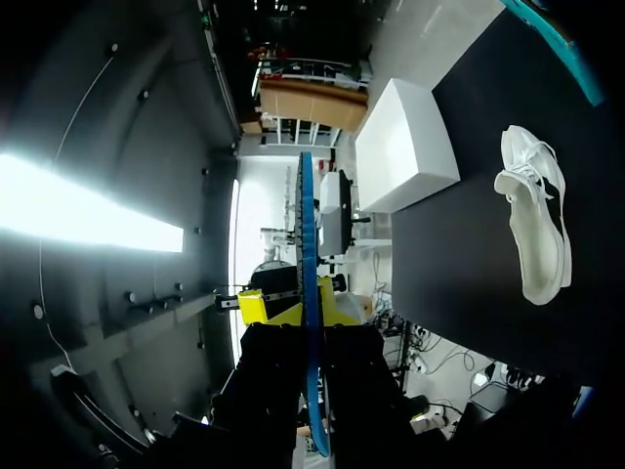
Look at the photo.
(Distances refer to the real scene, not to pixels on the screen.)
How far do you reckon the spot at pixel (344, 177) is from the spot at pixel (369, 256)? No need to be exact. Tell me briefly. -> Close to 5 feet.
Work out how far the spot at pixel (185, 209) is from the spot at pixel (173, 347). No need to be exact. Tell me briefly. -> ~9 feet
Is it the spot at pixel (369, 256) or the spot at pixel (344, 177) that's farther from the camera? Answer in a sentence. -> My answer is the spot at pixel (369, 256).
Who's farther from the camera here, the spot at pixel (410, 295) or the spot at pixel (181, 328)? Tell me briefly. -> The spot at pixel (181, 328), I'd say.
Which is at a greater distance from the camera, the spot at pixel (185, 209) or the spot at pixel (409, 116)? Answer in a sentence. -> The spot at pixel (185, 209) is farther.
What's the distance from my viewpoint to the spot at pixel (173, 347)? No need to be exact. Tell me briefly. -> Close to 9 feet.
